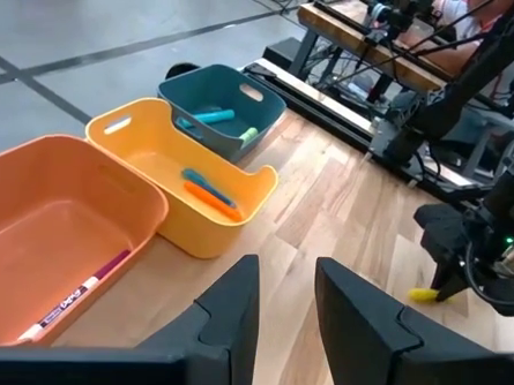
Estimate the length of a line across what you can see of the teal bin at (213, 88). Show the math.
Real size ≈ 17.9 cm
Edges: (176, 77), (263, 135)
Size in pixels = √((263 - 176)² + (135 - 77)²) = 105 px
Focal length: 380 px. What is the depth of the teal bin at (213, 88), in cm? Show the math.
Depth = focal length × real size / size in pixels = 380 × 17.9 / 105 = 64.8 cm
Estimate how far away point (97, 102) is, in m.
2.019
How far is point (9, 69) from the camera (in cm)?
192.7
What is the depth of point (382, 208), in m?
0.671
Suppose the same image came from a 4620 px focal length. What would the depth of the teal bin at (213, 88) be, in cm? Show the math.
Depth = focal length × real size / size in pixels = 4620 × 17.9 / 105 = 787.6 cm
